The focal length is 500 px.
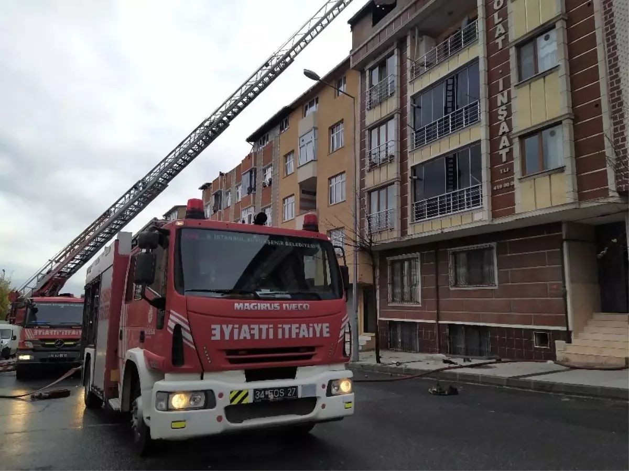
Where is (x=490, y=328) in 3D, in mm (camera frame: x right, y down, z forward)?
(5812, 3075, 16359)

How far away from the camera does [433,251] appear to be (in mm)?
18922

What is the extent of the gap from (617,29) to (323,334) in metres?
12.5

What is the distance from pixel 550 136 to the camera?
1418cm

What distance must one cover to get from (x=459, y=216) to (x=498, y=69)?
494 centimetres

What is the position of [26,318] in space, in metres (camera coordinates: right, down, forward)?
(-8.06, 2.32, 13.85)

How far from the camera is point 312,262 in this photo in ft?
18.8

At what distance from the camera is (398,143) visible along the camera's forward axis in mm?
20500

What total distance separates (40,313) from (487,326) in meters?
13.8

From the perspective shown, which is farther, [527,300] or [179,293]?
[527,300]

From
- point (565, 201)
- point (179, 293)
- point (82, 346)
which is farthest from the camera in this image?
point (565, 201)

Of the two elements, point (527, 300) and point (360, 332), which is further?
point (360, 332)

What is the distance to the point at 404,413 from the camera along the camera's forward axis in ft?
25.4

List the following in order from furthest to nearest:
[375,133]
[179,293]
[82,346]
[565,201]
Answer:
[375,133] → [565,201] → [82,346] → [179,293]

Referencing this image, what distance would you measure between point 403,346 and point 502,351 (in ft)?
16.5

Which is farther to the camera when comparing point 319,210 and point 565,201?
point 319,210

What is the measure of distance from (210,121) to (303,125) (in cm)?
515

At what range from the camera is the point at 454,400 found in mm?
9000

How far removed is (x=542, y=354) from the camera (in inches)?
569

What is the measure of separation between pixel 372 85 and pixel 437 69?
4385 millimetres

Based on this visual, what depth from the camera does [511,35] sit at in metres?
15.6

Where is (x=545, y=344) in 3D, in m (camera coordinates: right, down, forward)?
(6.77, 3.21, 14.52)

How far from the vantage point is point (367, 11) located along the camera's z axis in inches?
917
